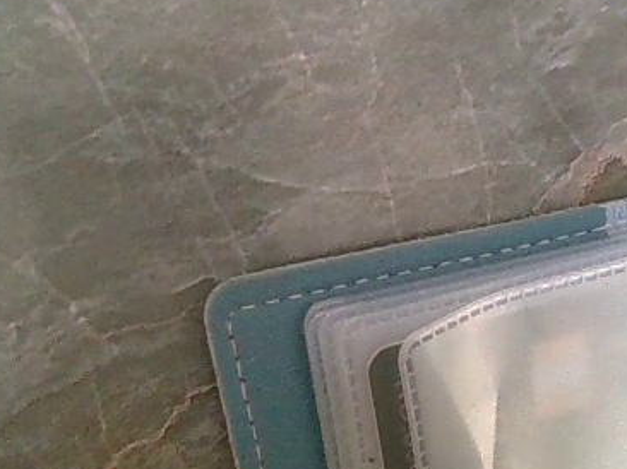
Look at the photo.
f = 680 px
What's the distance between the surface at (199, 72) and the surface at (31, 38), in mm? 19
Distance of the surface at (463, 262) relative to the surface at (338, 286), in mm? 18
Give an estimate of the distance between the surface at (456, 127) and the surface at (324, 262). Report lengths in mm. 26
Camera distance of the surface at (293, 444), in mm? 91
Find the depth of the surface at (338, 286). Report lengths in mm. 91
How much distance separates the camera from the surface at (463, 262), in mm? 94
